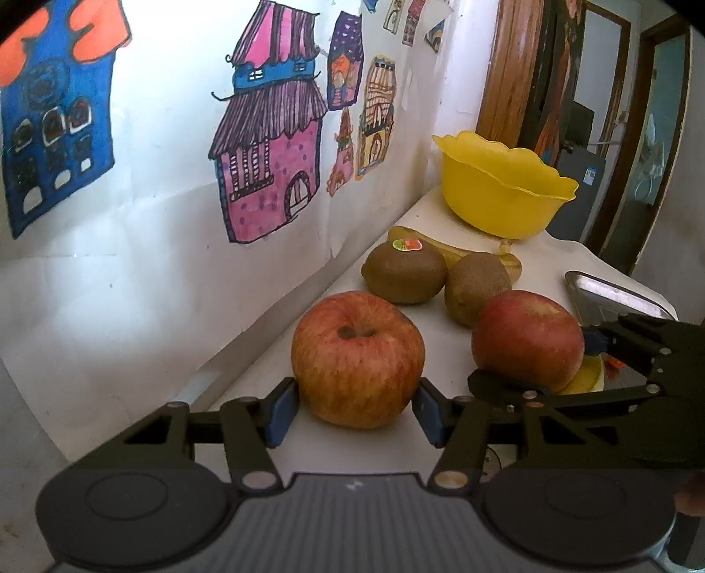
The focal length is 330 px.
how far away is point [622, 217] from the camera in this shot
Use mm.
Estimated at 1635 millimetres.
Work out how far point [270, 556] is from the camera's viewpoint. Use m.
0.037 metres, roughly.
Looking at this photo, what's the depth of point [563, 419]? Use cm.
7.7 centimetres from the camera.
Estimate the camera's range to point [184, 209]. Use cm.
The depth is 9.8 centimetres.
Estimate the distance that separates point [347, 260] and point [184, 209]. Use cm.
18.5 centimetres
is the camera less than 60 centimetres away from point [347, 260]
Yep
